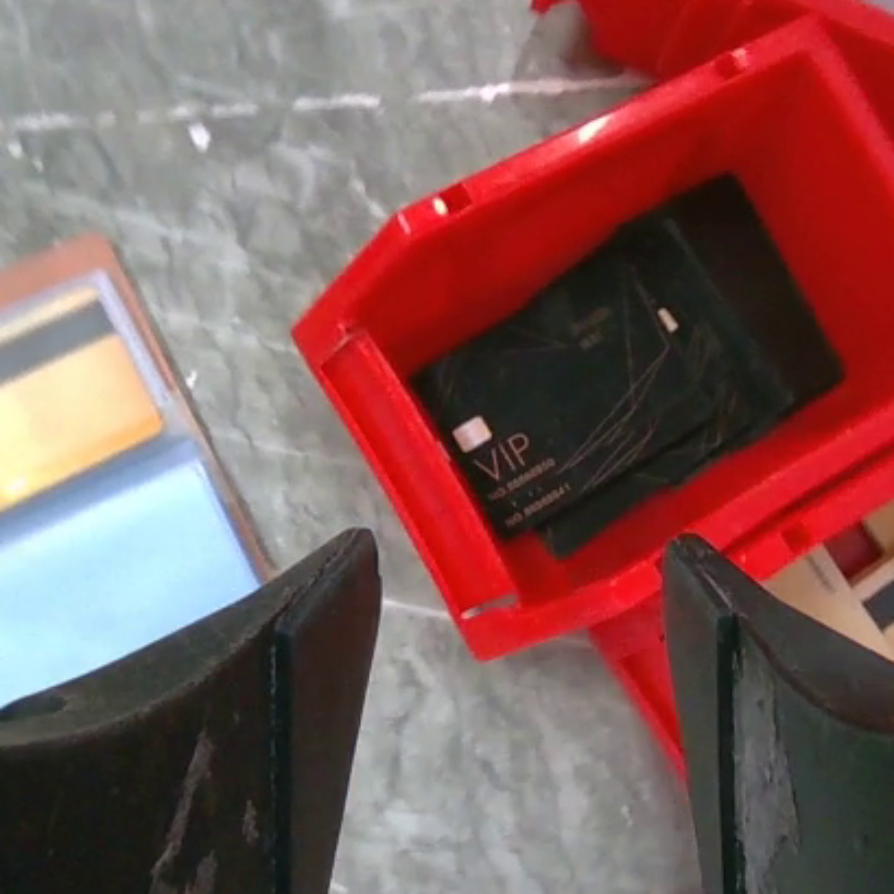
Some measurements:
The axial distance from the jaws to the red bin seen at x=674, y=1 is 20 centimeters.
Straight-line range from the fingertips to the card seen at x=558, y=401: 15 centimeters.
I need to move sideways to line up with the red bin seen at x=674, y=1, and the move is 4 centimeters to the right.
